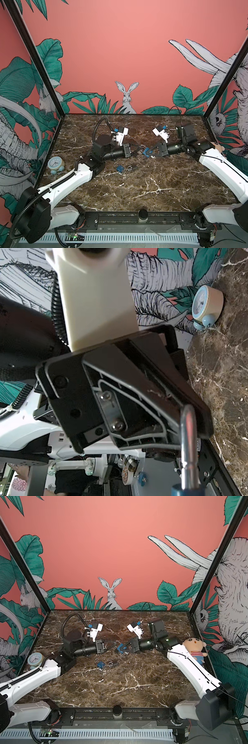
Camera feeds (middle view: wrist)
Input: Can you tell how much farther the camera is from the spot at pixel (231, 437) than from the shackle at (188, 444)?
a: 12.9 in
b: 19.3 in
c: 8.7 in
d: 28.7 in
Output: a: 12.9 in
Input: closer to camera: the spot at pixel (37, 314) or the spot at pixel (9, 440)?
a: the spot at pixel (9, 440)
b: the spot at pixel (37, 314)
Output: b: the spot at pixel (37, 314)
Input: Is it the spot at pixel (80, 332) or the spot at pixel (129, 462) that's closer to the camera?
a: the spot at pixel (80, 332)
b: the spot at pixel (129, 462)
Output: a: the spot at pixel (80, 332)
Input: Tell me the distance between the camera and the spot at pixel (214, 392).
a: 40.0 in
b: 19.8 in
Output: b: 19.8 in
